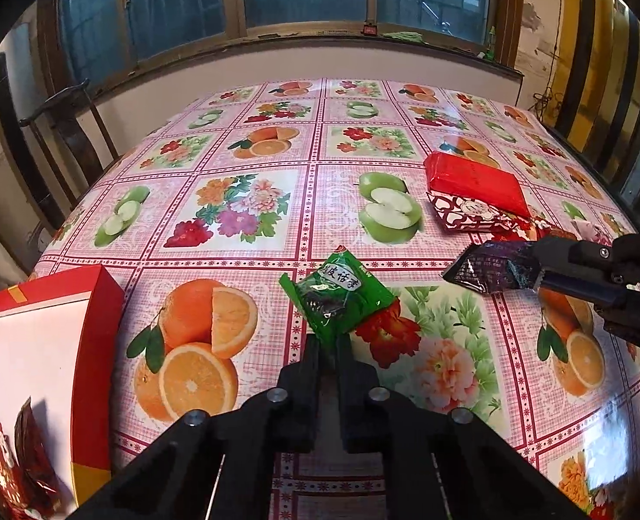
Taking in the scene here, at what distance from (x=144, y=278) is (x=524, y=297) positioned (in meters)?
0.258

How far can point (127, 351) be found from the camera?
0.121 metres

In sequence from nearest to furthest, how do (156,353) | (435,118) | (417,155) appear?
(156,353) → (417,155) → (435,118)

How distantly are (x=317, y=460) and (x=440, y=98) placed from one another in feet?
1.849

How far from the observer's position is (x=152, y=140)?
319 millimetres

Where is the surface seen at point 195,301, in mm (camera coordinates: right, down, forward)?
(-74, 24, 145)

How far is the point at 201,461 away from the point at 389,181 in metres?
0.224

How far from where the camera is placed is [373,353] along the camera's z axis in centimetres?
12.2

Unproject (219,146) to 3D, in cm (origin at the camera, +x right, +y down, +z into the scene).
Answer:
(-12.0, -13.6, 28.4)

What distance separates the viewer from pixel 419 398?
105 millimetres

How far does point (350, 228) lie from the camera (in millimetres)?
180

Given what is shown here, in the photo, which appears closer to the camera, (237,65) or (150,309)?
(150,309)

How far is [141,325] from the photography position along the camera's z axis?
5.28 inches

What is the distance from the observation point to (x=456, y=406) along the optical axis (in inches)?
3.97

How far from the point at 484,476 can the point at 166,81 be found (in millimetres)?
1519

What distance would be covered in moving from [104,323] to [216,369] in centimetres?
7.4

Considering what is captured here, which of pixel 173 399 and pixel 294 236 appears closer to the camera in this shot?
pixel 173 399

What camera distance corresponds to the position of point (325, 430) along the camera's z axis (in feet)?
0.324

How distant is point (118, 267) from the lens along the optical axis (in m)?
0.165

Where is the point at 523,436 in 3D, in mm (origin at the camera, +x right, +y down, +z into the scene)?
(103, 88, 83)

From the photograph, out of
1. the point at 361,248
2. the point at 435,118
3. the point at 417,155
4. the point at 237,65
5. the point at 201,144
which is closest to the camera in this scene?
the point at 361,248

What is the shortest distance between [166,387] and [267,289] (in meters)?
0.080

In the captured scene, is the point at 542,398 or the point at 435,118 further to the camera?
the point at 435,118
